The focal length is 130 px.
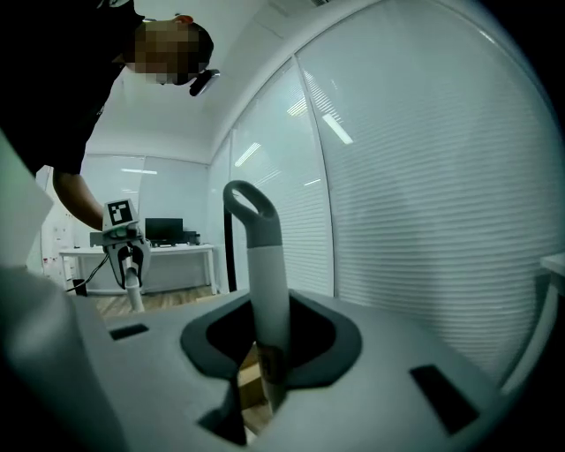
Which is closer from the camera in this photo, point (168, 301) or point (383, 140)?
point (383, 140)

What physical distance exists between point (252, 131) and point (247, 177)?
438 mm

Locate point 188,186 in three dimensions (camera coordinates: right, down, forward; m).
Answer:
(-1.660, -0.707, 2.101)

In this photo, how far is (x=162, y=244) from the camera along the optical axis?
1682 millimetres

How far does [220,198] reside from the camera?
1687mm

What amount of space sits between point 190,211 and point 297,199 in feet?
7.21

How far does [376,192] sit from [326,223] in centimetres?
24.4

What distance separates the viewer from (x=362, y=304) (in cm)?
44.6

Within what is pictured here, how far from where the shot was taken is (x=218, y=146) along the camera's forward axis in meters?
1.85

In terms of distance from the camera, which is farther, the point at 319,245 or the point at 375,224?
the point at 319,245

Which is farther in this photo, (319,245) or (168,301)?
(168,301)

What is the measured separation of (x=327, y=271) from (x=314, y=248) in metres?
0.12

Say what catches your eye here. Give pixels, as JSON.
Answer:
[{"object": "broom", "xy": [266, 283]}]

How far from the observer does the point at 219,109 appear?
2.07 m

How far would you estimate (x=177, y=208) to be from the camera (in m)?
2.00

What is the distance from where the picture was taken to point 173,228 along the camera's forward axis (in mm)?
1830

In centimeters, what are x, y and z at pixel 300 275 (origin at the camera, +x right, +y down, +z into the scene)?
(11.2, 27.6, 70.3)

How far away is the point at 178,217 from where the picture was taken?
2.00 m
